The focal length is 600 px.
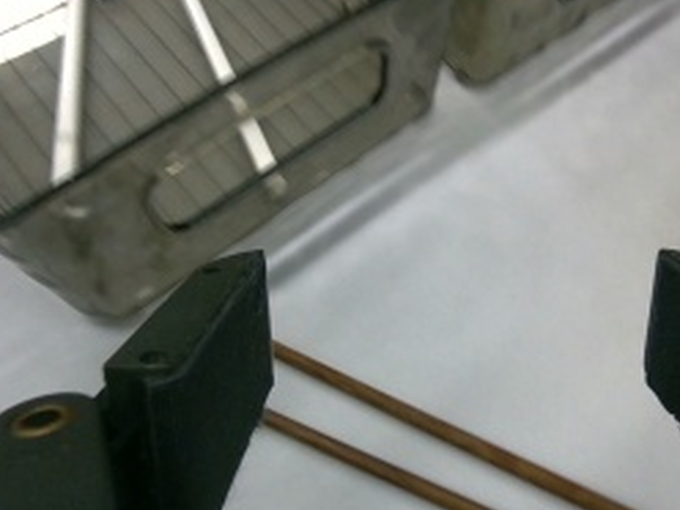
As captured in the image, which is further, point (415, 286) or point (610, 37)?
point (610, 37)

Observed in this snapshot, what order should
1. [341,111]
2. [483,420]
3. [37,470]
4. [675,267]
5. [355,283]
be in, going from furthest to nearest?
[341,111] > [355,283] > [483,420] > [675,267] > [37,470]

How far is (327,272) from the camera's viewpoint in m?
0.213

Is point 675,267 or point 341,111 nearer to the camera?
point 675,267

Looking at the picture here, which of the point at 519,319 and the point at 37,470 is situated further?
the point at 519,319

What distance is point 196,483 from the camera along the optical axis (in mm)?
74

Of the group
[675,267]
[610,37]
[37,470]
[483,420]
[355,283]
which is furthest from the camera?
[610,37]

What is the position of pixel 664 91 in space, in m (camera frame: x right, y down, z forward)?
(0.142, -0.072, 0.244)

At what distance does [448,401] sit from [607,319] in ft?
0.215

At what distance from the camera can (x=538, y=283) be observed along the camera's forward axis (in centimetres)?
20.9

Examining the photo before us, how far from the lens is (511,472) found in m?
0.183

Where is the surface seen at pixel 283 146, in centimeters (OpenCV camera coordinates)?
(-2.1, -4.1, 23.0)

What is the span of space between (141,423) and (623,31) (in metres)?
0.271

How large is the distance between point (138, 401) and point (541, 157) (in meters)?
0.200

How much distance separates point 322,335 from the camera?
8.00 inches

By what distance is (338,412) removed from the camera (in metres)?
0.193

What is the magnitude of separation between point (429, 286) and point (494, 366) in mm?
36

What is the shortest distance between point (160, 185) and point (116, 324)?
2.64 inches

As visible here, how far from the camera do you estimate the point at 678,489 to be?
0.180 metres

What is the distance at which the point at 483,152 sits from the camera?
0.760 feet

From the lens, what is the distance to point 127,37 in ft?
0.833

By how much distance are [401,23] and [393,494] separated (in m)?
0.143

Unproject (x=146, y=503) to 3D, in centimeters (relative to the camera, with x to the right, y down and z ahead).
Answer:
(-2.2, 2.8, 7.1)
